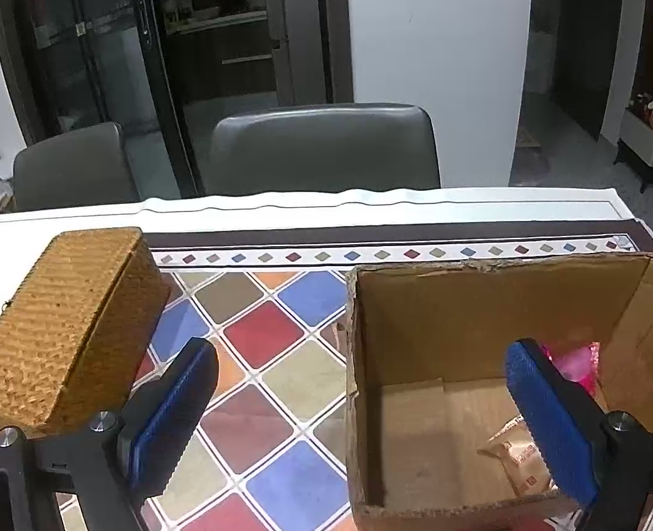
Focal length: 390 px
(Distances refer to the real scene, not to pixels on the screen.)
point (623, 267) to point (372, 510) dist: 23 cm
point (228, 190) camera distance: 62 cm
camera proximity point (243, 149) vs point (447, 378): point (447, 378)
less depth (point (431, 327) vs point (501, 238)): point (431, 327)
